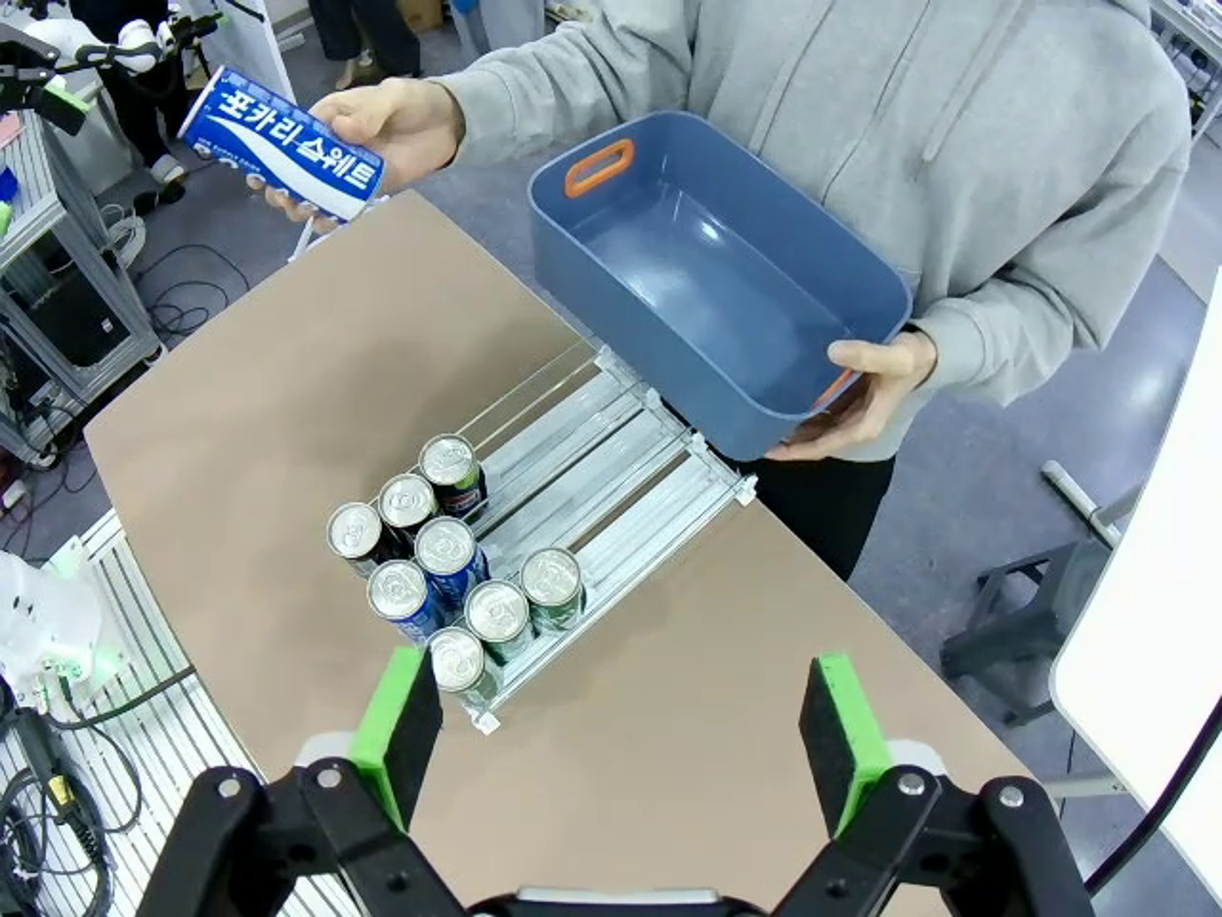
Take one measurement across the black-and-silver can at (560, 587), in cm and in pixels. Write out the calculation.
Real size ≈ 4.8 cm
Endpoints: (525, 595), (583, 583)
Apparent size = √((583 - 525)² + (595 - 583)²) = 59 px
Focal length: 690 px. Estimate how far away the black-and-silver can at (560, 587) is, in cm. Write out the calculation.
Depth = focal length × real size / apparent size = 690 × 4.8 / 59 = 56.1 cm
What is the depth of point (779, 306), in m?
0.59
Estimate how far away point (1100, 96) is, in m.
0.34
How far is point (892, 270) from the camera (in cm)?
50.7
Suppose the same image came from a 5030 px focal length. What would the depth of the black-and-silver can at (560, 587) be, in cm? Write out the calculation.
Depth = focal length × real size / apparent size = 5030 × 4.8 / 59 = 409.2 cm
